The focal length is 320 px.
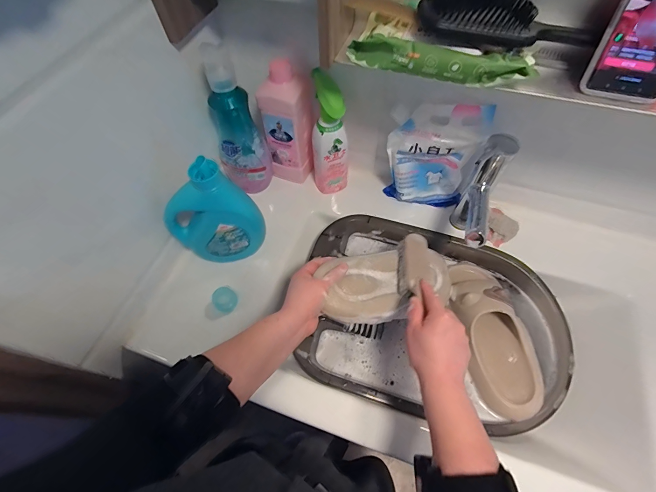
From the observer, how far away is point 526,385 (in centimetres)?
51.1

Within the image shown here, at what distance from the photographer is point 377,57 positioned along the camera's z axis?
400 mm

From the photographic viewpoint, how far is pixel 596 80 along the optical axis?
36.7 cm

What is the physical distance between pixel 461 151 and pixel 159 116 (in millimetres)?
503

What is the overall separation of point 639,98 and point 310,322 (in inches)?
18.56

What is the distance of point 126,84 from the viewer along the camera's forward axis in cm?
43.8

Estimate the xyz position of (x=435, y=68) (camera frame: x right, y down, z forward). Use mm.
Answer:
(123, -203, 371)

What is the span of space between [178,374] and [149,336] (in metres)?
0.274

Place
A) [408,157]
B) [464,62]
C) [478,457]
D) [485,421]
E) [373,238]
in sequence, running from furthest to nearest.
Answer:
[373,238] > [408,157] > [485,421] > [464,62] > [478,457]

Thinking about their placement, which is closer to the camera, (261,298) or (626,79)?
(626,79)

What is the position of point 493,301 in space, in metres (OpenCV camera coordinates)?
(0.272, 0.092, 0.531)

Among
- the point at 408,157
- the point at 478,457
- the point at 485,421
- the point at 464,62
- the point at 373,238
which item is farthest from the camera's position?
the point at 373,238

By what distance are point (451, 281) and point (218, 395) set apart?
17.44 inches

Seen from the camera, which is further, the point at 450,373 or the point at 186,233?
the point at 186,233

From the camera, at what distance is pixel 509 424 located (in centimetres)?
49.5

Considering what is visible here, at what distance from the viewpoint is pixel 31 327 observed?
411mm

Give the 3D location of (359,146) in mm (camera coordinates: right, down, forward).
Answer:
(71, -219, 714)

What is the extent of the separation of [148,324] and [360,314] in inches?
15.02

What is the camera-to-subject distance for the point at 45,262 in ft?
1.329

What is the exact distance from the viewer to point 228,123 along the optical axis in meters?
0.584

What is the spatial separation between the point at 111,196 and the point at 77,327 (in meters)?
0.196

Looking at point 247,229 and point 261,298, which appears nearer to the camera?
point 247,229

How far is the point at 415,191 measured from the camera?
2.154ft
